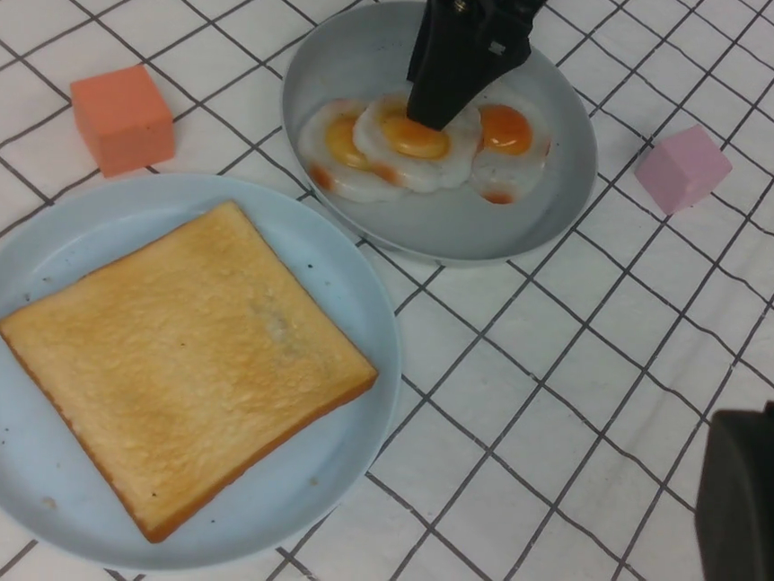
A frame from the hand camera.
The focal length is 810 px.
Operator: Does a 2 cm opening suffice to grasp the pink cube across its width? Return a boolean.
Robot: false
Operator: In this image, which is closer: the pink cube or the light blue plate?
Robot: the light blue plate
